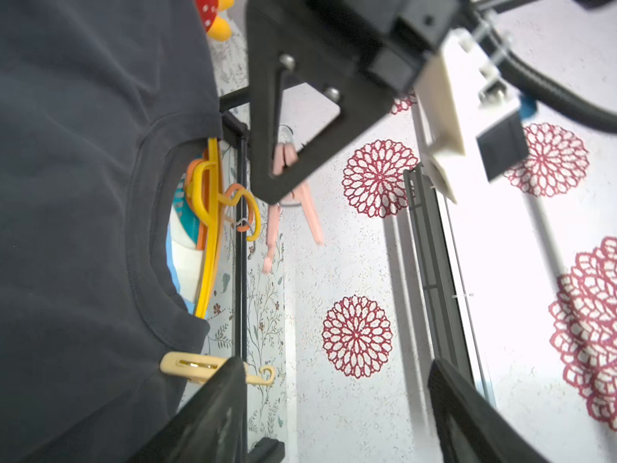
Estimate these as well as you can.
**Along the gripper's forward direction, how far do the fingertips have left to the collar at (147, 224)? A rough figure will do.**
11 cm

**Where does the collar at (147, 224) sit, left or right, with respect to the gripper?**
Left

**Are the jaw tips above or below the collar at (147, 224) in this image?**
Below

